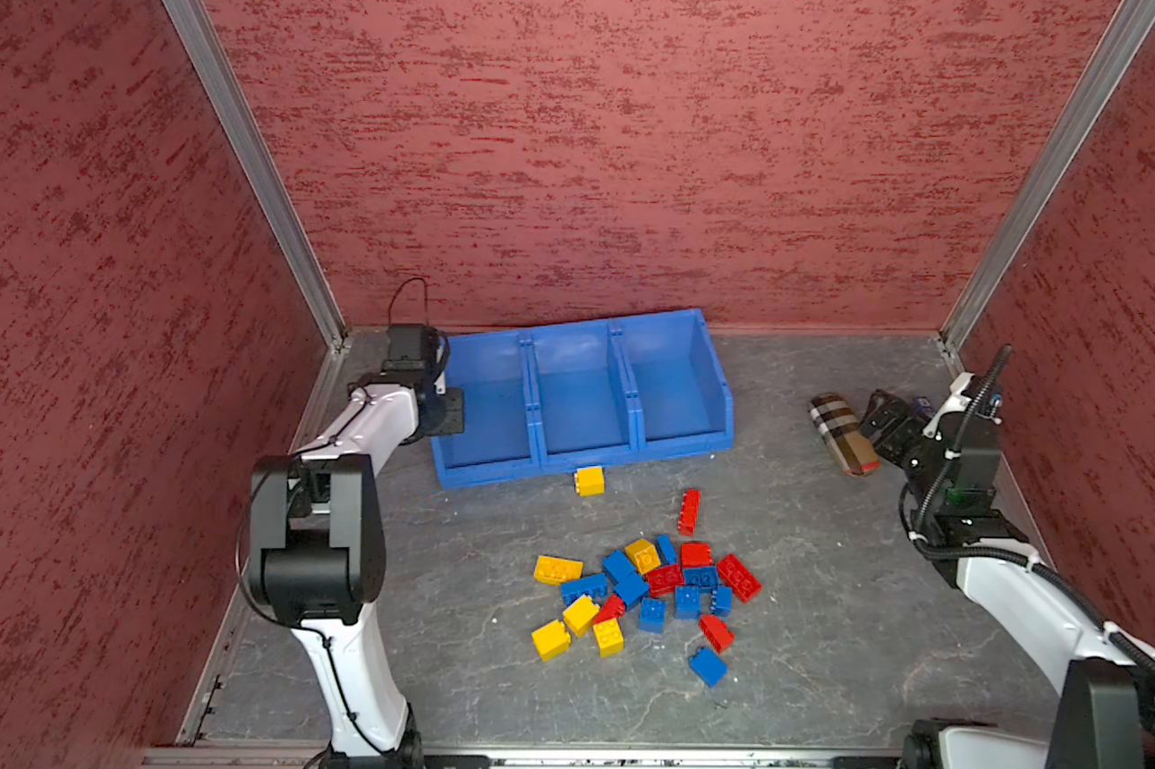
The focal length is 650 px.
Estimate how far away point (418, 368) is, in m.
0.81
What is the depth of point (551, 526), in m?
0.99
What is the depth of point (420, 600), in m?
0.91
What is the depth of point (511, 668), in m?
0.85
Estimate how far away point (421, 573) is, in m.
0.94
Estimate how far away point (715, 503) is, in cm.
100.7
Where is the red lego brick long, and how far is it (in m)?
(732, 570), 0.921 m
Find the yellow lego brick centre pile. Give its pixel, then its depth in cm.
(642, 553), 92.1 cm
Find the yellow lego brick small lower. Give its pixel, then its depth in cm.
(610, 642), 83.9 cm
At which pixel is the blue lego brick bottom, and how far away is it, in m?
(705, 663), 0.861 m
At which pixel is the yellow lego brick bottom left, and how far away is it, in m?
(552, 641), 0.852 m
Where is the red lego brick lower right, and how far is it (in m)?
(715, 630), 0.864 m
